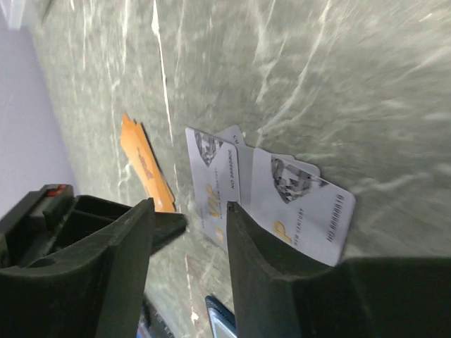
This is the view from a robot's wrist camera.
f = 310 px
**Question:** My fingers vs the silvery VIP card @ [301, 207]: how far apart, left to right in cm? Count left as positive.
**Answer:** -5.3

**Question:** How far is the silvery VIP card @ [301, 207] from where the picture was taken in cm?
**Answer:** 14.3

